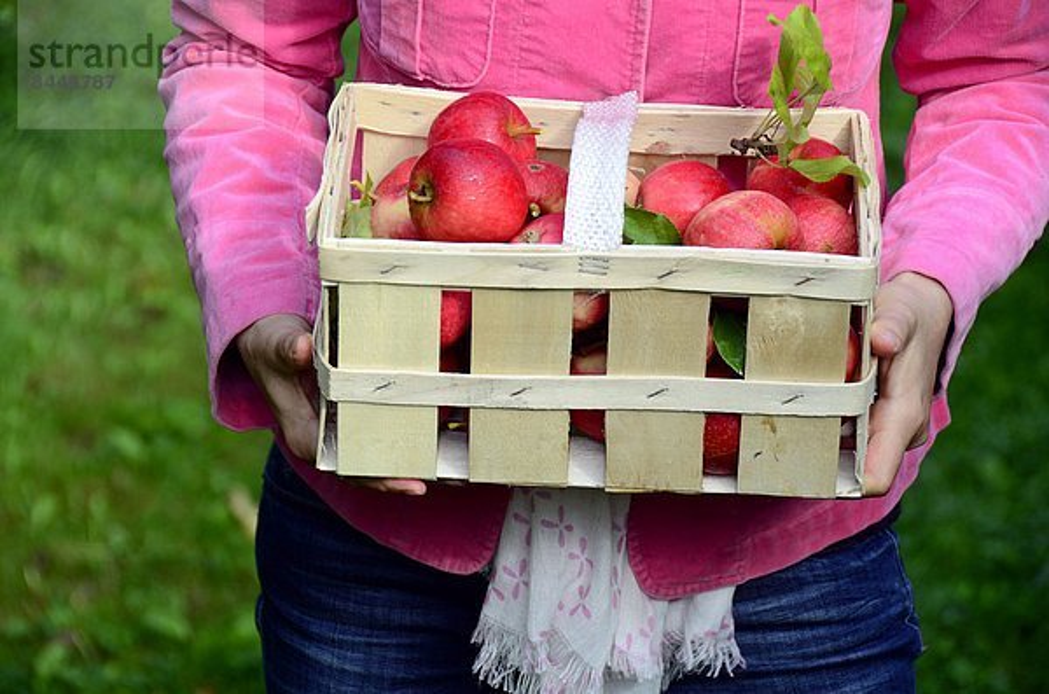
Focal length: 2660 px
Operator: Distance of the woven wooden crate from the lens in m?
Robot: ~1.51 meters.
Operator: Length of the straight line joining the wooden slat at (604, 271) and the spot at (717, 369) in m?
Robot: ~0.11 meters.
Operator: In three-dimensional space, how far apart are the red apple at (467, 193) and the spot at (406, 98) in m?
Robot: ~0.18 meters.
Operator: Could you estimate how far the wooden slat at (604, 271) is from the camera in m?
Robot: ~1.50 meters.
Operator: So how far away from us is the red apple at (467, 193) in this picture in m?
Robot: ~1.53 meters.
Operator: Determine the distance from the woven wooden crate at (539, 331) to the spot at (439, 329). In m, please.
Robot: ~0.06 meters.
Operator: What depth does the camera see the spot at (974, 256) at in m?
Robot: ~1.67 meters.
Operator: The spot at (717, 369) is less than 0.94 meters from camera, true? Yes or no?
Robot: No.
